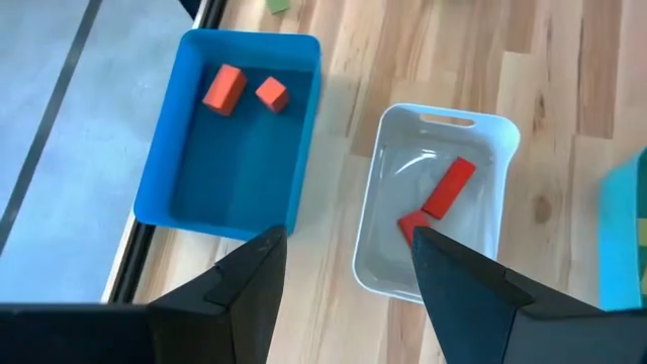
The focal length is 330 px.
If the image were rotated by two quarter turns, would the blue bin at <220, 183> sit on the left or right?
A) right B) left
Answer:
A) right
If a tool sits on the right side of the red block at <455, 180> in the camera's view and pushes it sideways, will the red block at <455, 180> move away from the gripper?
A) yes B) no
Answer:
B) no
